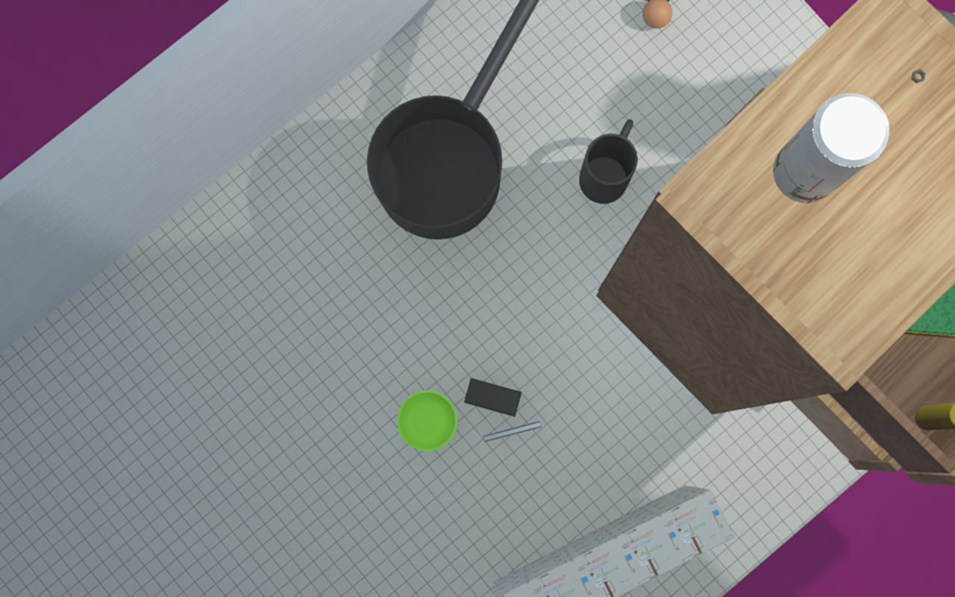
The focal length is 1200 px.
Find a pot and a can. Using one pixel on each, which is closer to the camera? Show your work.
Pot: at (443, 153), depth ≈ 159.6 cm
Can: at (831, 148), depth ≈ 84.2 cm
Comparison: 84.2 < 159.6
Closer to the camera: can
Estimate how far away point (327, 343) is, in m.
1.571
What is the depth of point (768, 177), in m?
0.977
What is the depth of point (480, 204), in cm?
158.7
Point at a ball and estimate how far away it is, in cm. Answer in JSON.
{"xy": [657, 13], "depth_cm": 158.0}
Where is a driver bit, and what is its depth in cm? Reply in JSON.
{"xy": [512, 431], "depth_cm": 154.5}
